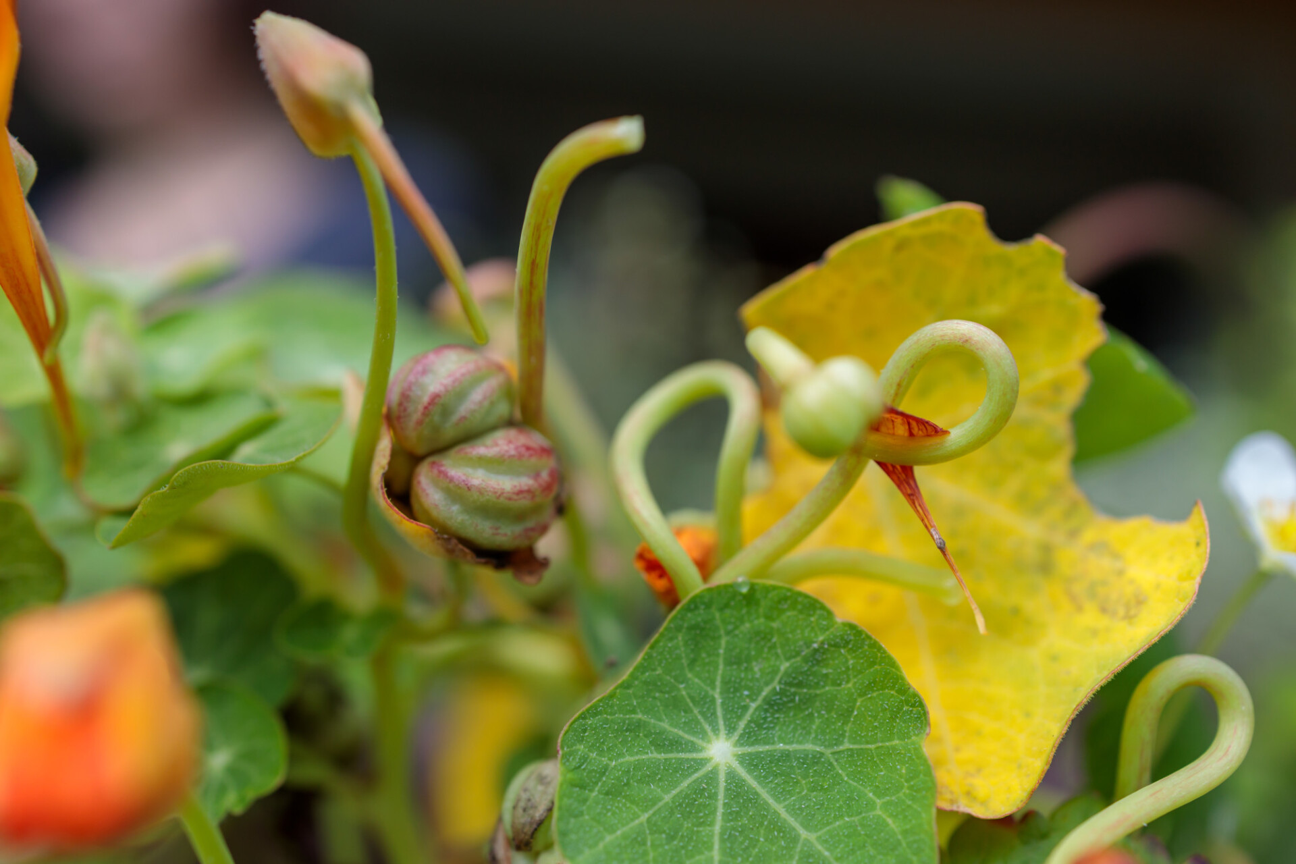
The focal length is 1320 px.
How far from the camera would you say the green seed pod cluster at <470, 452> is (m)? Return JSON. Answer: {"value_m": 0.082}
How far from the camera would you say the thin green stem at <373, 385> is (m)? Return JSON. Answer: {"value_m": 0.080}
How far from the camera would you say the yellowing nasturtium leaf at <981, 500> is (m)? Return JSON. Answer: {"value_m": 0.094}
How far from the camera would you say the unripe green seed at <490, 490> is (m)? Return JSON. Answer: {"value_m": 0.081}
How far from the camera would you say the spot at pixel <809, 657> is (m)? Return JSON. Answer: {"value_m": 0.079}
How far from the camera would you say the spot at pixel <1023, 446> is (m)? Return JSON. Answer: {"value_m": 0.093}
